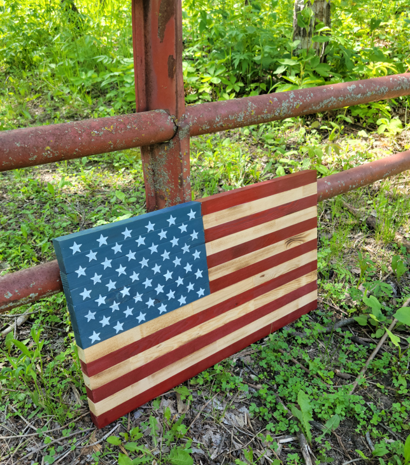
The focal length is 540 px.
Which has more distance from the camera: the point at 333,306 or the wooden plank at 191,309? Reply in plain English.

The point at 333,306 is more distant.

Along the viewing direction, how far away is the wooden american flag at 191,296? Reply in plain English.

The camera is 1.139 meters from the wooden american flag at 191,296.

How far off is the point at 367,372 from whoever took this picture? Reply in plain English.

It's 1.212 meters away.

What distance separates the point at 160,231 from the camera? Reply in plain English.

Estimated at 1.073 meters.

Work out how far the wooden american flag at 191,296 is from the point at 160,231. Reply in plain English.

I get 0.164 meters.

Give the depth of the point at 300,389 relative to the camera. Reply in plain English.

Depth: 1.149 meters.

